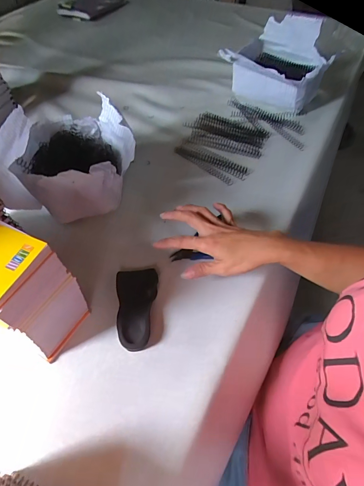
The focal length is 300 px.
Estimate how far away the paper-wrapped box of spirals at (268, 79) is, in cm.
70.9
